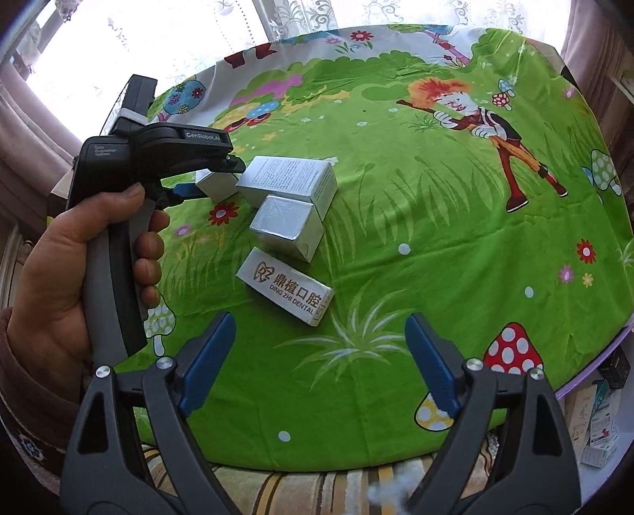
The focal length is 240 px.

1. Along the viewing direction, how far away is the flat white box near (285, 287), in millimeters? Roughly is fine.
180 mm or so.
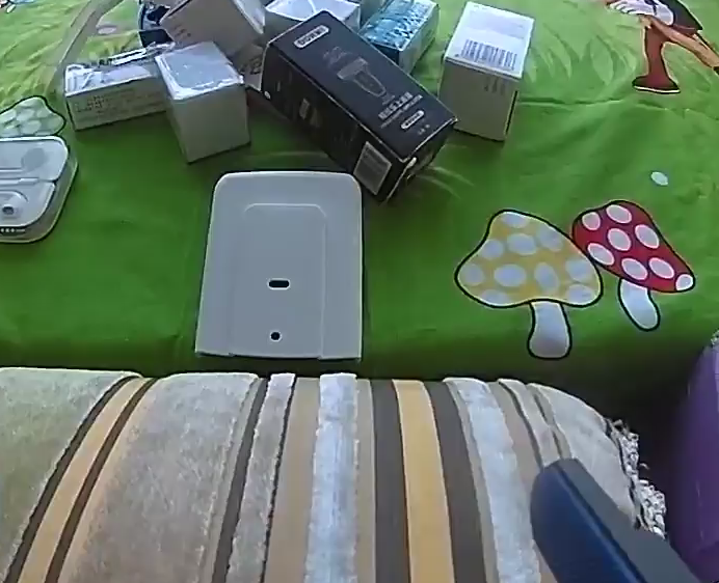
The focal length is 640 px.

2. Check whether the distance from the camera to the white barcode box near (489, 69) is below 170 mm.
nope
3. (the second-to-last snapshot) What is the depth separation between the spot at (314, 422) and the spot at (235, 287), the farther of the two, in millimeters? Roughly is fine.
63 mm.
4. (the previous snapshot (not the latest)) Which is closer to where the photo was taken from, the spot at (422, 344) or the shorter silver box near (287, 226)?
The spot at (422, 344), it seems.
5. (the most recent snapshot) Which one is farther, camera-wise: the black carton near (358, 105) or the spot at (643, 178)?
That's the spot at (643, 178).
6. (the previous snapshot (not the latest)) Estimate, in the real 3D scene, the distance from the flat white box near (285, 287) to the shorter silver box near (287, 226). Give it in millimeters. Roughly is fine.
Straight line: 46 mm.
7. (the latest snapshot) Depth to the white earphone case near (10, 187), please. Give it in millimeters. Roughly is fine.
Around 276 mm.
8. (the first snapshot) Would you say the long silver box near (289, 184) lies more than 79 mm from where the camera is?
yep
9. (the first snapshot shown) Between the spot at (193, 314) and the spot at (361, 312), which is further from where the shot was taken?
The spot at (193, 314) is more distant.
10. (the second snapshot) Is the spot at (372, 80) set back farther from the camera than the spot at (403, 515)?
yep
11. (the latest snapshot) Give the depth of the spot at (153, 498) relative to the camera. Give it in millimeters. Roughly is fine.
I'd say 141 mm.
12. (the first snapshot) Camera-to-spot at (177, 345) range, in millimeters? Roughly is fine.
Somewhere near 193 mm.
